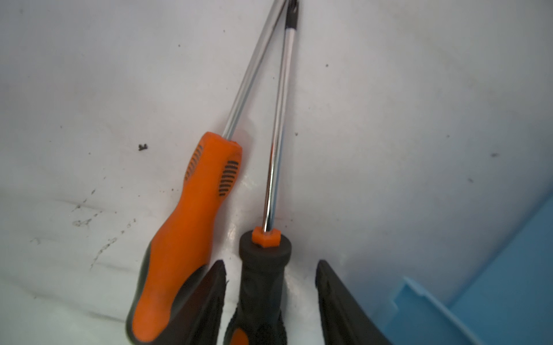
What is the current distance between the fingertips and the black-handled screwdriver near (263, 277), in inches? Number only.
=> 0.4
